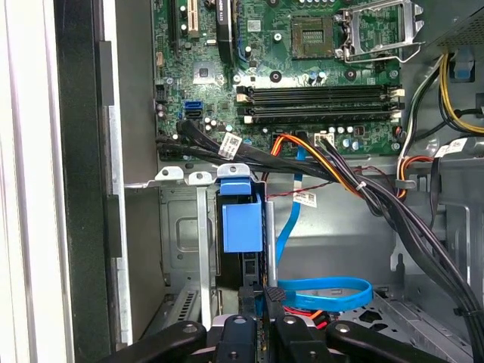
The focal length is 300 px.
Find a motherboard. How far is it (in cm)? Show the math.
Location: (254, 69)
Endpoints: (155, 77), (399, 77)
Span in the image = 399 - 155 = 244 px
Real span: about 24.6 cm
Distance from the camera = focal length * real span / span in the image = 300 * 24.6 / 244 = 30.2 cm
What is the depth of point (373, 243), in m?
0.32
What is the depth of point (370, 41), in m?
0.30
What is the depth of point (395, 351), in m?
0.10
